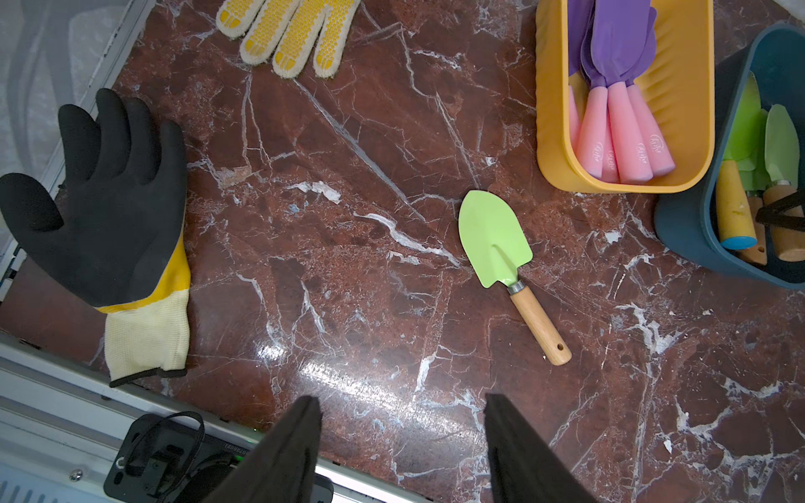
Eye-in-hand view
Which way and how far, horizontally and vertically, to line the fingers up with the matt plastic yellow tub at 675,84?
30.3 cm to the right and 10.0 cm up in the end effector's frame.
What is the fingertip distance to the yellow dotted glove?
35.1 cm from the fingertips.
In this picture, the teal storage box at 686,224 is left of the gripper or right?
Should be right.
How far are the gripper fingertips from the light green shovel at 490,231?
My estimate: 25.0 cm.
Would the gripper still be short of the matt plastic yellow tub after advancing 70 cm in the direction it points? Answer yes or no.
No
Can you tell how far the teal storage box is from the camera?
Around 30.0 cm.
